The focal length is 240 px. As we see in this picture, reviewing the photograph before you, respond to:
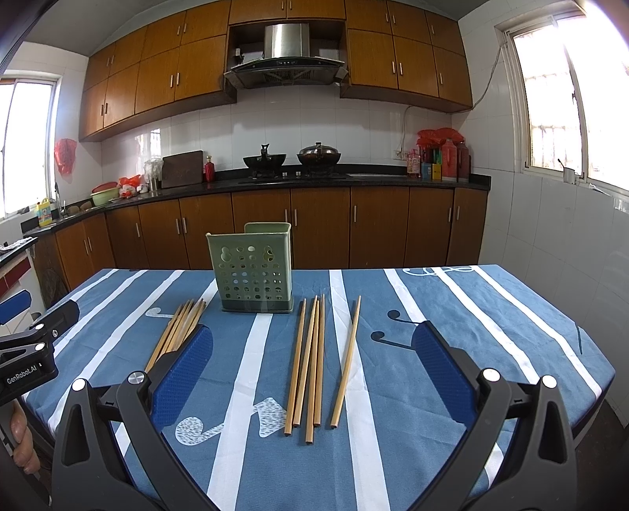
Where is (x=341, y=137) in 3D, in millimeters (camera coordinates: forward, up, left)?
(1886, 998, -234)

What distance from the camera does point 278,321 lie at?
0.387m

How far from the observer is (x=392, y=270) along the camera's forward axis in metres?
0.569

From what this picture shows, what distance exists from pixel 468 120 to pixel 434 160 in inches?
21.48

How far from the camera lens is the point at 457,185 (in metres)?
1.534

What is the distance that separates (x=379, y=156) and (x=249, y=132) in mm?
1140

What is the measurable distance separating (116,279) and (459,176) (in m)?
2.252

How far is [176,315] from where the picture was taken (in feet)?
1.260

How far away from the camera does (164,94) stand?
4.253ft

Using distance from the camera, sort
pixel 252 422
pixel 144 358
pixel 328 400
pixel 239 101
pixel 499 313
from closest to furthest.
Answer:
1. pixel 252 422
2. pixel 328 400
3. pixel 144 358
4. pixel 499 313
5. pixel 239 101

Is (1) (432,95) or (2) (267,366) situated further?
(1) (432,95)

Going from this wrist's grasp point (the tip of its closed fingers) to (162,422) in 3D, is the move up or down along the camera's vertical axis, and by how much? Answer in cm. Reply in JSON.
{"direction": "down", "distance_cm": 2.2}

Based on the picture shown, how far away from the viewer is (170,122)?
1.702 m

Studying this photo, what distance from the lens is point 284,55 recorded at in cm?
133.6

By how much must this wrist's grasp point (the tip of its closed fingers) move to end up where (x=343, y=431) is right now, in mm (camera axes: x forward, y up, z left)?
(70, -143, -28)

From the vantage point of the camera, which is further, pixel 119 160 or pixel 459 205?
pixel 119 160

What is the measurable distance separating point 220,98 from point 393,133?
1.494 metres

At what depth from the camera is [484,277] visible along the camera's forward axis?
0.505m

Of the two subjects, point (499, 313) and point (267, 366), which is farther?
point (499, 313)

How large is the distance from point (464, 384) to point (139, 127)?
2.712 meters

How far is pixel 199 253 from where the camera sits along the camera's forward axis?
1567 mm

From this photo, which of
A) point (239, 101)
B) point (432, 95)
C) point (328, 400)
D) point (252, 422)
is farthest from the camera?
point (239, 101)

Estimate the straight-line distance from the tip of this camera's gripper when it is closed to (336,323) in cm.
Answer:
26.4

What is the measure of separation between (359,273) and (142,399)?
20.69 inches

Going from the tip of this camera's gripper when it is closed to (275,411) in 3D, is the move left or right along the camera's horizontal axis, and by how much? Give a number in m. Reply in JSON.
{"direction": "left", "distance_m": 0.043}

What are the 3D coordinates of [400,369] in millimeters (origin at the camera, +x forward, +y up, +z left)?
(276, -148, -111)

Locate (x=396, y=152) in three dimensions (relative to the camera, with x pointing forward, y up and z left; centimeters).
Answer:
(194.5, 92.1, -73.8)
